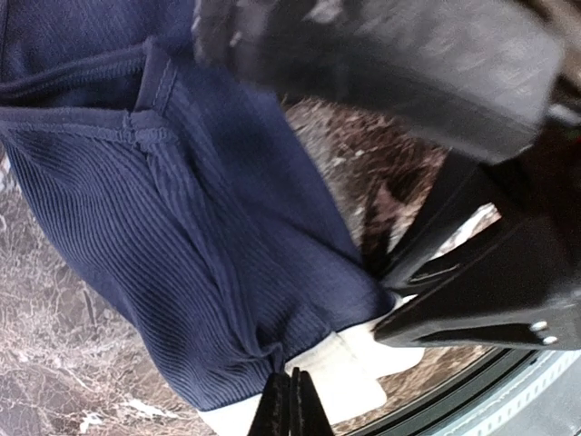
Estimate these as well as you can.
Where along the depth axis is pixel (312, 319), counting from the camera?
11.0cm
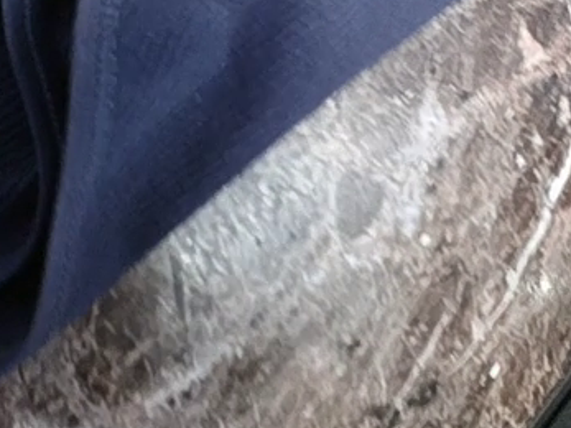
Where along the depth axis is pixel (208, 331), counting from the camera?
12.3cm
